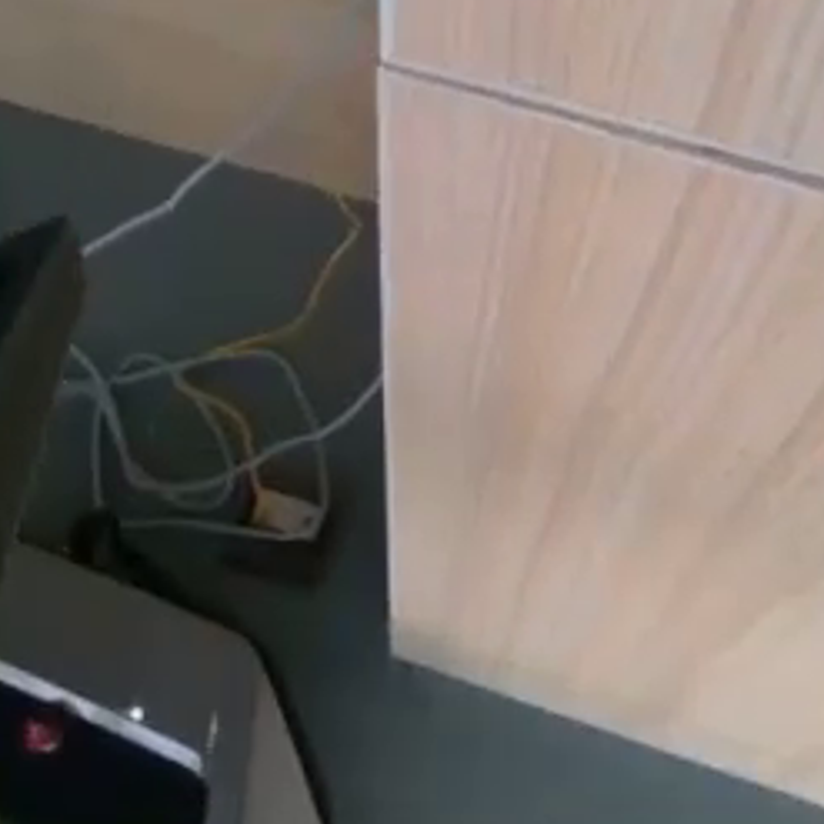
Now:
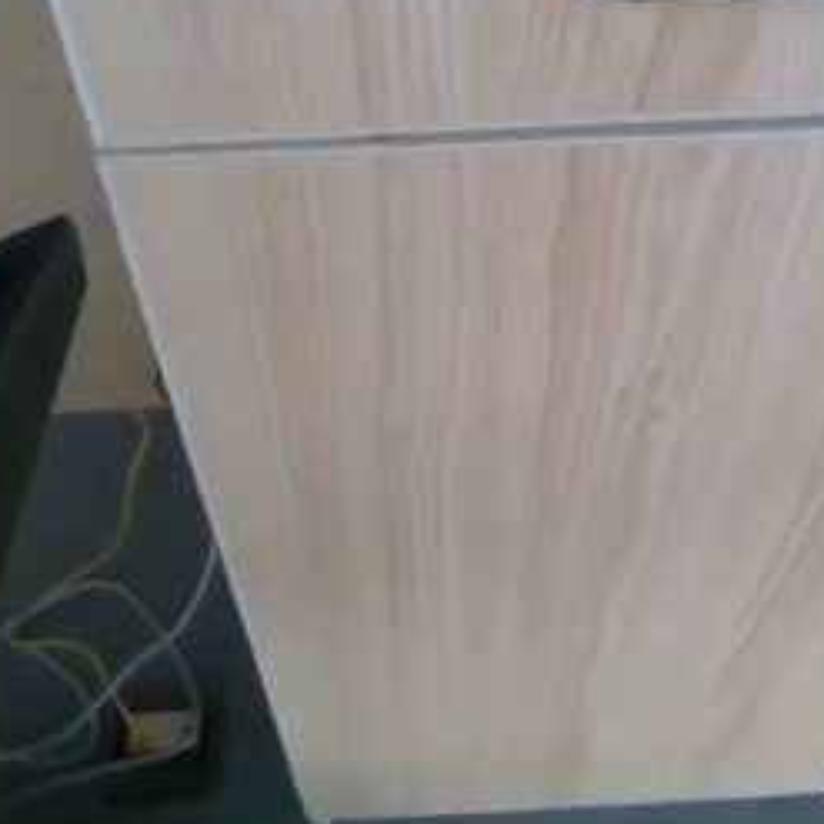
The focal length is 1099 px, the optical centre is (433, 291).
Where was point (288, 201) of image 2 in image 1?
[575, 175]
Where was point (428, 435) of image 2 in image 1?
[636, 418]
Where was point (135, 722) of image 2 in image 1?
[264, 498]
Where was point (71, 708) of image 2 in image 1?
[215, 464]
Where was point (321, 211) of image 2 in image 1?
[609, 195]
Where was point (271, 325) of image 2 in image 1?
[510, 276]
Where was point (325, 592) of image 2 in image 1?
[474, 501]
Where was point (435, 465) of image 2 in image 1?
[631, 444]
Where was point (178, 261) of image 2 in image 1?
[431, 189]
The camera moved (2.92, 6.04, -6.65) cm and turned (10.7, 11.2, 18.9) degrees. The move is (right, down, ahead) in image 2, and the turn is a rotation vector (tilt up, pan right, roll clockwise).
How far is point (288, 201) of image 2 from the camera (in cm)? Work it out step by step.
Match in image 1: (575, 175)
Lens distortion: small
Without the rotation = (575, 175) rotated by (-10.7, -11.2, -18.9) degrees = (351, 374)
Parallax in y = 374 - 201 = 173 px
Pixels from centre = 374 - 291 = 83 px
Depth = (focal length * move down - pixels from centre * move ahead) / parallax = (1099 * 6.04 - 83 * (-6.65)) / 173 = (6637.96 - (-551.95)) / 173 = 7189.91 / 173 = 41.6 cm
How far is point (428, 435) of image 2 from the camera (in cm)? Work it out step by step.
Match in image 1: (636, 418)
Lens distortion: small
Without the rotation = (636, 418) rotated by (-10.7, -11.2, -18.9) degrees = (490, 585)
Parallax in y = 585 - 435 = 150 px
Pixels from centre = 585 - 291 = 294 px
Depth = (focal length * move down - pixels from centre * move ahead) / parallax = (1099 * 6.04 - 294 * (-6.65)) / 150 = (6637.96 - (-1955.1)) / 150 = 8593.06 / 150 = 57.3 cm
